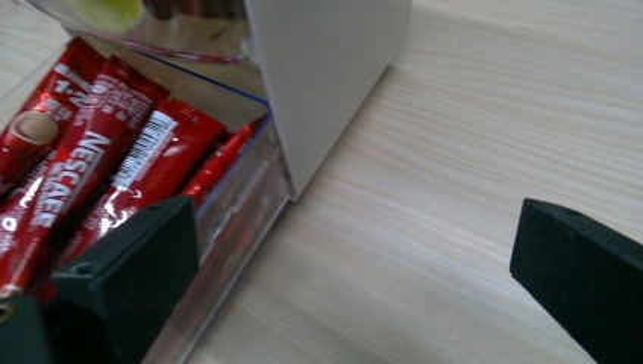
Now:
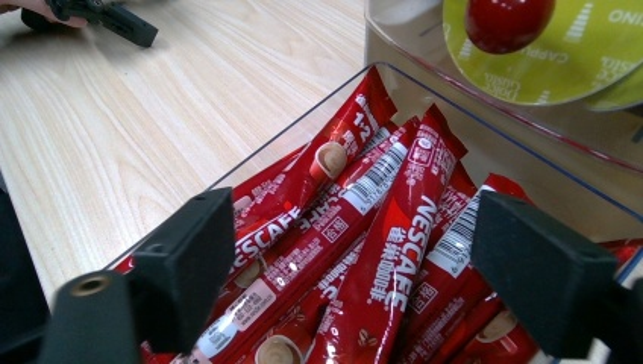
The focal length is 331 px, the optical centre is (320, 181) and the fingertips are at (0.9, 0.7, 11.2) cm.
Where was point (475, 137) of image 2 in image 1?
[166, 76]
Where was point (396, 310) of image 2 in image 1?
[41, 227]
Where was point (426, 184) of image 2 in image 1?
[95, 122]
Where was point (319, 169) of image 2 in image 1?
[15, 138]
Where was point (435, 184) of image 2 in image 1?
[108, 120]
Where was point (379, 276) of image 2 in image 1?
[38, 206]
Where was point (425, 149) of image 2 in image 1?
[98, 94]
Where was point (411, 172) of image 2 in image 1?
[80, 115]
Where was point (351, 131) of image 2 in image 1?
[53, 98]
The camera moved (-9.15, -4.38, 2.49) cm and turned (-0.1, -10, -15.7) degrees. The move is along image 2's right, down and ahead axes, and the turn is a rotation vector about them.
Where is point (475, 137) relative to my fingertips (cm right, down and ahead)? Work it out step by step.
Same point in image 1: (166, 76)
Lens distortion: small
Without the rotation = (166, 76) rotated by (0.1, 10, 15.7) degrees = (262, 53)
Parallax in x = 262 − 475 = -213 px
Pixels from centre = 262 − 320 = -58 px
Depth = (focal length × move right − pixels from centre × move ahead) / parallax = (331 × (-9.15) − (-58) × 2.49) / (-213) = (-3028.65 − (-144.42)) / (-213) = -2884.23 / (-213) = 13.5 cm
Right of the camera = (x − centre x) × depth / focal length = (475 − 320) × 13.5 / 331 = 6.3 cm
Down from the camera = (y − centre y) × depth / focal length = (137 − 181) × 13.5 / 331 = -1.8 cm
From the fingertips = (right, down, depth) − fingertips = (6.3, -1.8, 13.5) − (0.9, 0.7, 11.2) = (5.4, -2.5, 2.3) cm
Would the fingertips close on that exact spot? no
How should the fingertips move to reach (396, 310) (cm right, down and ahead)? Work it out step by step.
Same point in image 1: (41, 227)
Lens distortion: small
Without the rotation = (41, 227) rotated by (0.1, 10, 15.7) degrees = (126, 160)
Parallax in x = 126 − 396 = -270 px
Pixels from centre = 126 − 320 = -194 px
Depth = (focal length × move right − pixels from centre × move ahead) / parallax = (331 × (-9.15) − (-194) × 2.49) / (-270) = (-3028.65 − (-483.06)) / (-270) = -2545.59 / (-270) = 9.4 cm
Right of the camera = (x − centre x) × depth / focal length = (396 − 320) × 9.4 / 331 = 2.2 cm
Down from the camera = (y − centre y) × depth / focal length = (310 − 181) × 9.4 / 331 = 3.7 cm
From the fingertips = (right, down, depth) − fingertips = (2.2, 3.7, 9.4) − (0.9, 0.7, 11.2) = (1.3, 3.0, -1.8) cm
Would the fingertips close on that exact spot? no
